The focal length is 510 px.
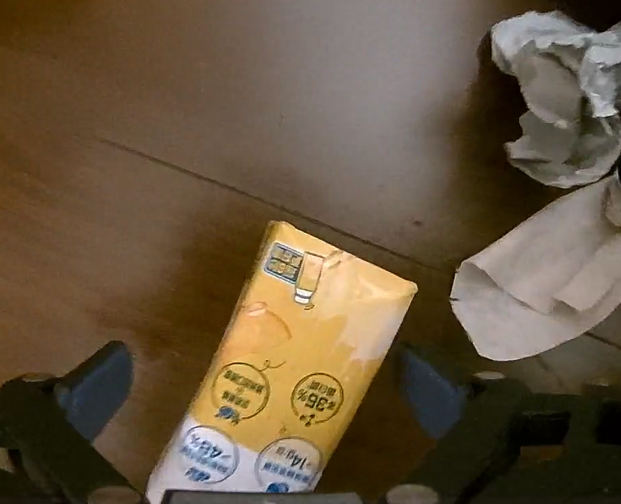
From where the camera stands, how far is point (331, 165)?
192 mm

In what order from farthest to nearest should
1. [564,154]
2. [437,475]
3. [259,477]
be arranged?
[564,154], [259,477], [437,475]

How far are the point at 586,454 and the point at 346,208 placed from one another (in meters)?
0.139

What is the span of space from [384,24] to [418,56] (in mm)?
19

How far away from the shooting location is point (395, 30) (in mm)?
195

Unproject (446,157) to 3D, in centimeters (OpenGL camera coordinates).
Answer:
(5.6, 3.7, -19.9)

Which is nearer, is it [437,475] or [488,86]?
[437,475]

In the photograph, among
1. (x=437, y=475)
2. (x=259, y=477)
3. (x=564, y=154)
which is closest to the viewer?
(x=437, y=475)

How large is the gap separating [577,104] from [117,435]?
8.48 inches

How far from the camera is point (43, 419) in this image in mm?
75

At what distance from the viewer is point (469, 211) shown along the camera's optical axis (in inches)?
7.88

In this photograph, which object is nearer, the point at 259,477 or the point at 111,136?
the point at 259,477

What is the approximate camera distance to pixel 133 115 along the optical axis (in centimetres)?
18.1

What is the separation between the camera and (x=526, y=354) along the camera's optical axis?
190mm

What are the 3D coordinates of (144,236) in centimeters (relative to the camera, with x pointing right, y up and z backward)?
(-6.2, 0.5, -18.2)

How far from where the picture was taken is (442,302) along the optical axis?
0.652ft

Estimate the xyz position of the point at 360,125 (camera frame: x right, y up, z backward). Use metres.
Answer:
(0.020, 0.049, -0.193)

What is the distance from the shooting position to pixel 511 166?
0.201m

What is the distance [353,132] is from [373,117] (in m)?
0.010

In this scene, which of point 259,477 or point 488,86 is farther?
point 488,86

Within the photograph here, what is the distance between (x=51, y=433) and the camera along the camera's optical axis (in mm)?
72

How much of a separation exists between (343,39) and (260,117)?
0.048 m

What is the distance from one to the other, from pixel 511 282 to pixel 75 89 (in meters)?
0.188
